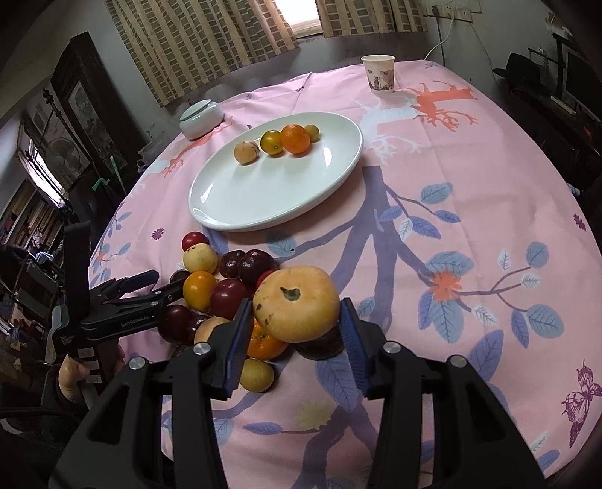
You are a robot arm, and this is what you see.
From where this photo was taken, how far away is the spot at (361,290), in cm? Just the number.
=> 18.3
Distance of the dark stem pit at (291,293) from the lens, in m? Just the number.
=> 0.115
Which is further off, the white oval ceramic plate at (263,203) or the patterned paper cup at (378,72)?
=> patterned paper cup
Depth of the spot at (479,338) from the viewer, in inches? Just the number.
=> 4.7
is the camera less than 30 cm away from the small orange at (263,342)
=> Yes.
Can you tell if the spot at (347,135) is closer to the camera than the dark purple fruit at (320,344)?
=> No.
